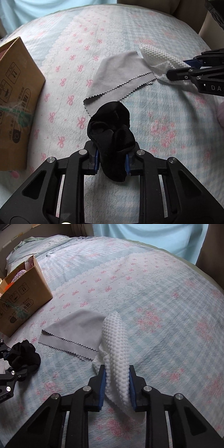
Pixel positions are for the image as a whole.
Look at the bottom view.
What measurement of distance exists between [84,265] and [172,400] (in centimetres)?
37.1

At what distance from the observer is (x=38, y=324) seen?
17.9cm

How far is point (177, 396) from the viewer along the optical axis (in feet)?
0.195

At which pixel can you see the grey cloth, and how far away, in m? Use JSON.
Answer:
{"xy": [76, 331], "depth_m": 0.157}

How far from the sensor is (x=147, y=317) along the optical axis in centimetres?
15.9

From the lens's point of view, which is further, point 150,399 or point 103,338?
point 103,338

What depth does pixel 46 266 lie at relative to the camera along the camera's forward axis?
357 mm

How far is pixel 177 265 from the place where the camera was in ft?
0.820

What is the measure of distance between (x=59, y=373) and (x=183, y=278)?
0.354m

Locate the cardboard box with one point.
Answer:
(19,300)

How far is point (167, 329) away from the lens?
0.476ft

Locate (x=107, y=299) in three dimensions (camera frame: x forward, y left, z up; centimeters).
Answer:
(18.5, 0.8, 6.6)

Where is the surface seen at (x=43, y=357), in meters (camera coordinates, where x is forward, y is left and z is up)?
(0.144, 0.113, -0.033)

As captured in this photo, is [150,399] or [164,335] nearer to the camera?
[150,399]

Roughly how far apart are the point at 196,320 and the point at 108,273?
0.224m

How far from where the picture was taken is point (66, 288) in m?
0.223

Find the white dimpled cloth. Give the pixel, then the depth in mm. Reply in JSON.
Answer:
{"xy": [116, 344], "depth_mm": 114}

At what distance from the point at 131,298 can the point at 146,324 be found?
59 millimetres

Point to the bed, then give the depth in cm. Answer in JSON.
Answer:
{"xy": [176, 313], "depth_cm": 15.7}

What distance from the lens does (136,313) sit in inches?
6.44

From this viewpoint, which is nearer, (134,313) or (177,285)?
(134,313)
